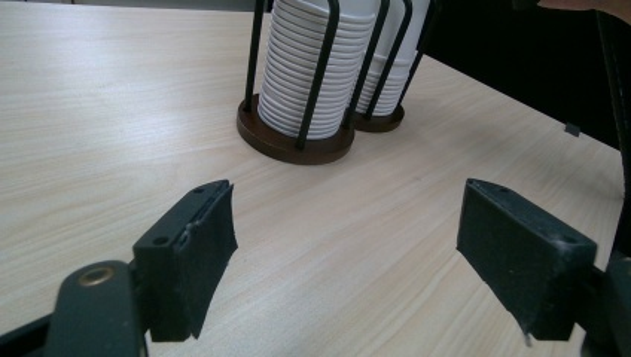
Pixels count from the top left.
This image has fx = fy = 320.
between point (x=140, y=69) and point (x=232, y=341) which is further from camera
point (x=140, y=69)

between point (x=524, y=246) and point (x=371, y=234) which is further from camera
point (x=371, y=234)

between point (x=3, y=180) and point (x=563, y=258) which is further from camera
point (x=3, y=180)

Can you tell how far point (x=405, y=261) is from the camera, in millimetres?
212

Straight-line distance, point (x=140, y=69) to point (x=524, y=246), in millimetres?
355

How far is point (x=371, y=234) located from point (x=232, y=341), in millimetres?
113

